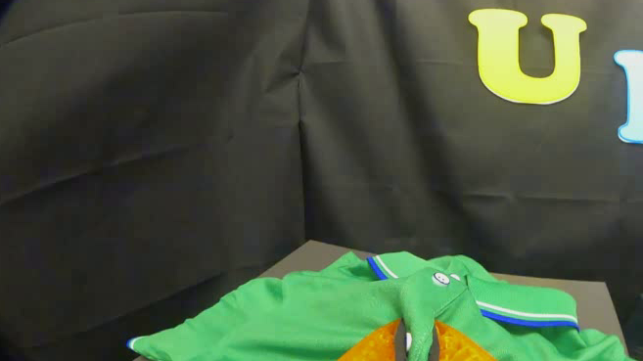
So how far is the point at x=290, y=210 from the point at x=411, y=103, in centimeters? Digits only.
45.0
Quick one: how much further out is the point at x=290, y=210 than the point at x=200, y=165, in centimeters? Digits only.
18.7
Work out how far the point at x=523, y=219 is from the camera's viewpoint. Report lengths in centimeters. Digits only.
69.4
